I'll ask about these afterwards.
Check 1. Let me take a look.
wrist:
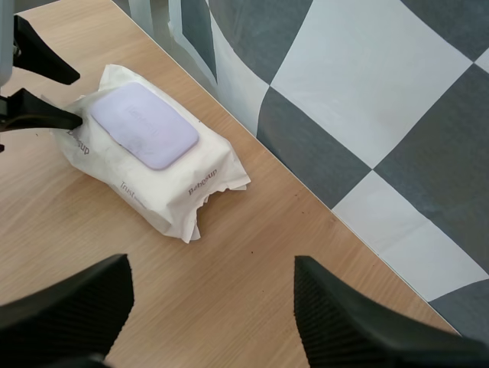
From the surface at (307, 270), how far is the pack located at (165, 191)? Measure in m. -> roughly 0.216 m
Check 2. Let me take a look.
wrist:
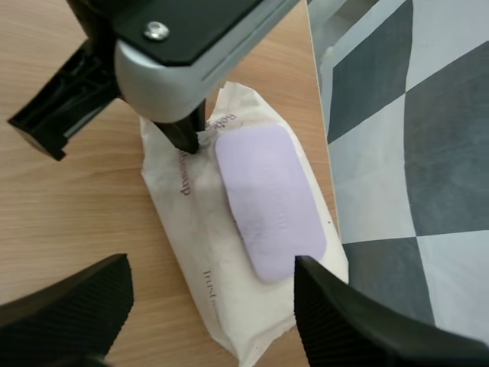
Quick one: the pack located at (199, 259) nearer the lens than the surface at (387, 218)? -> yep
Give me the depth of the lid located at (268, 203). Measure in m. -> roughly 0.207 m
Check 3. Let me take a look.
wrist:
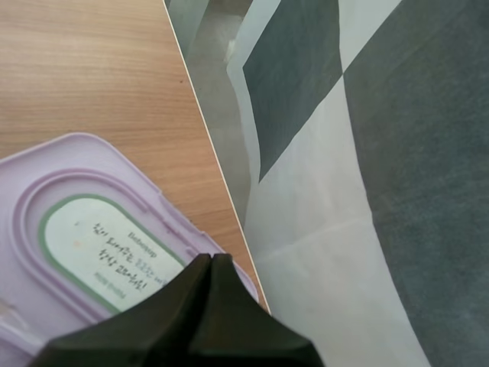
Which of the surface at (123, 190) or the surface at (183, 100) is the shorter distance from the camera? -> the surface at (123, 190)
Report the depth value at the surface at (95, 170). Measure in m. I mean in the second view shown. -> roughly 0.230 m
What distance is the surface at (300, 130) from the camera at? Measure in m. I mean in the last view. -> roughly 0.181 m
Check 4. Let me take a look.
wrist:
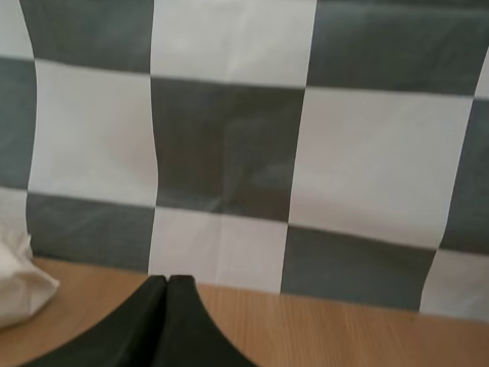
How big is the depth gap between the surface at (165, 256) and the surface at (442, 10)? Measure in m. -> roughly 0.103 m
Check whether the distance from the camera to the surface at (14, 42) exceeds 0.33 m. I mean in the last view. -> yep
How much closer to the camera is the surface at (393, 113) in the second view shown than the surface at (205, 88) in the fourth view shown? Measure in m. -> 0.088 m
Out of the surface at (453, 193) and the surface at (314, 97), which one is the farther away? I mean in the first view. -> the surface at (314, 97)
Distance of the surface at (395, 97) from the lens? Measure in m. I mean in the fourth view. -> roughly 0.383 m
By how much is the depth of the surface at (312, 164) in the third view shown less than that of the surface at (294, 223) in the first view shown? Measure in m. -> 0.199 m
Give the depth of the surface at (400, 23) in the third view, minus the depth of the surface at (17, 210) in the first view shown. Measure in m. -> -0.202 m
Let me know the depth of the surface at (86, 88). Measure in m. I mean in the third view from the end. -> roughly 0.115 m
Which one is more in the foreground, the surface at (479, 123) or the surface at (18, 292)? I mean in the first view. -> the surface at (479, 123)
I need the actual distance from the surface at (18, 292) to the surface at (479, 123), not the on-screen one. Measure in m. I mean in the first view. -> roughly 0.426 m
